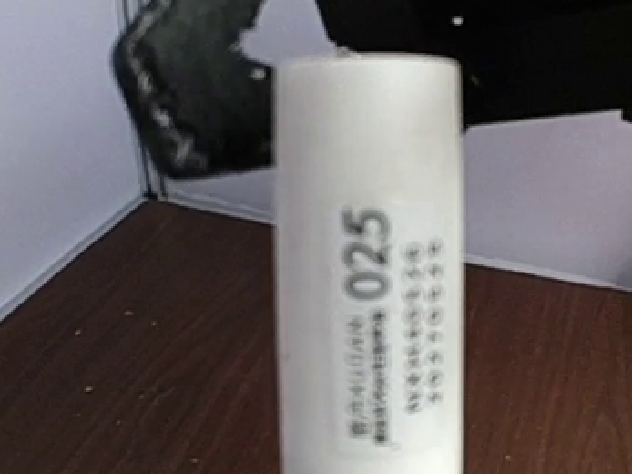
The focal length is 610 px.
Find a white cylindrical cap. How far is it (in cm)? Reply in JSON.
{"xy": [368, 123], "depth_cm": 4.6}
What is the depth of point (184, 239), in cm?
74.0
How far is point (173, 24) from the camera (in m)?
0.06
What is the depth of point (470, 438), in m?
0.48
